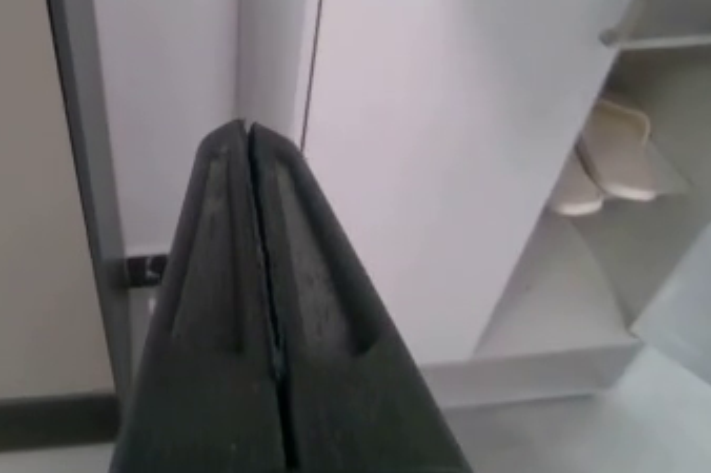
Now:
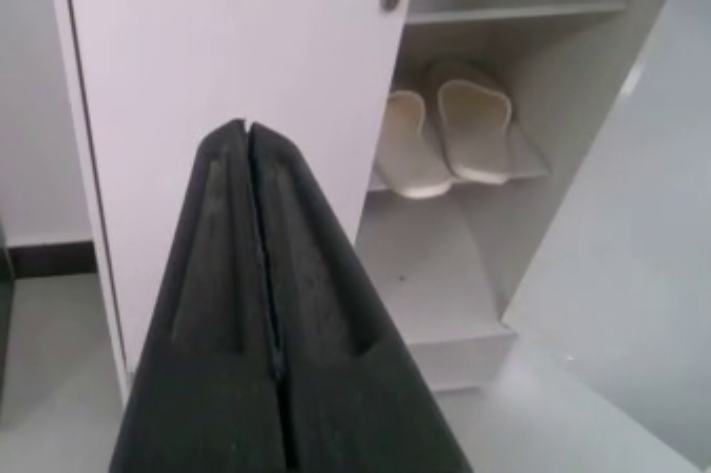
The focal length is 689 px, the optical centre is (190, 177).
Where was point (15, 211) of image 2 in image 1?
[142, 219]
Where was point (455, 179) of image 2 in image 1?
[605, 196]
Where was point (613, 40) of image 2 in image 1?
out of view
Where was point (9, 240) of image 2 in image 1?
[129, 250]
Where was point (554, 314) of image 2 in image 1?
[690, 325]
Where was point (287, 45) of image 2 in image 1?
[503, 77]
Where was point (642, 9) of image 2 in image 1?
out of view
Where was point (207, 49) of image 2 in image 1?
[429, 81]
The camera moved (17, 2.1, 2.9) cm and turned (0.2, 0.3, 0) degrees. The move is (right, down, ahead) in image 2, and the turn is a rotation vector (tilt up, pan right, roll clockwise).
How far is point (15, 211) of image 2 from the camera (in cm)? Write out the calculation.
Same point in image 1: (142, 219)
Lens distortion: small
Corrected for the turn = (142, 219) rotated by (-0.2, -0.3, 0) degrees = (138, 221)
Shift in x = 138 − 15 = 123 px
Pixels from centre = 138 − 190 = -52 px
Depth = (focal length × move right − pixels from centre × move ahead) ÷ shift = (689 × 17 − (-52) × 2.9) ÷ 123 = (11713 − (-150.8)) ÷ 123 = 11863.8 ÷ 123 = 96.5 cm
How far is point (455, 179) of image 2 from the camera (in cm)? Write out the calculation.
Same point in image 1: (605, 196)
Lens distortion: small
Corrected for the turn = (605, 196) rotated by (-0.2, -0.3, 0) degrees = (600, 198)
Shift in x = 600 − 455 = 145 px
Pixels from centre = 600 − 190 = 410 px
Depth = (focal length × move right − pixels from centre × move ahead) ÷ shift = (689 × 17 − 410 × 2.9) ÷ 145 = (11713 − 1189) ÷ 145 = 10524 ÷ 145 = 72.6 cm
